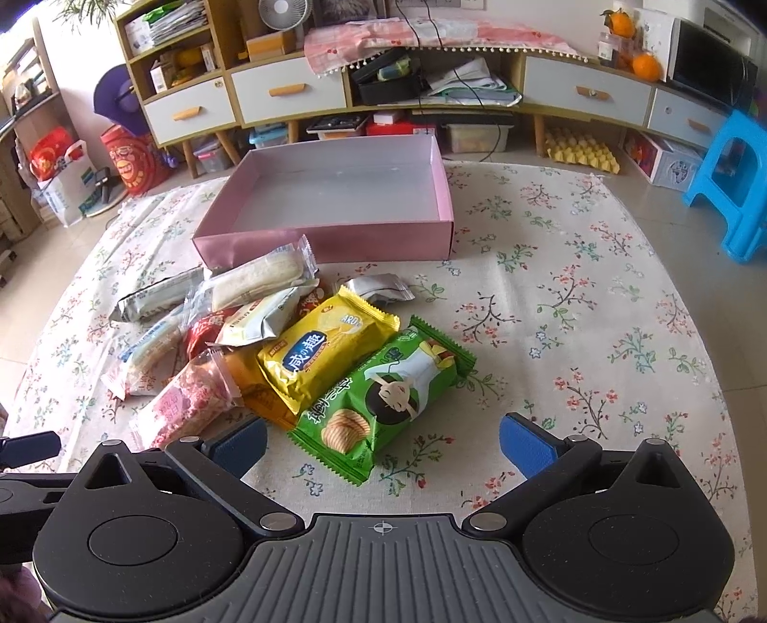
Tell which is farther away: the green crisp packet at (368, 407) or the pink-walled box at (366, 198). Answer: the pink-walled box
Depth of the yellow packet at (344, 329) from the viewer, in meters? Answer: approximately 0.227 m
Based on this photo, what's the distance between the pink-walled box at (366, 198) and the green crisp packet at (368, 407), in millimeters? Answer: approximately 282 mm
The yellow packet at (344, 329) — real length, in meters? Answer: approximately 0.084 m
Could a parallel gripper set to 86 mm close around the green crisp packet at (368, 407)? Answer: yes
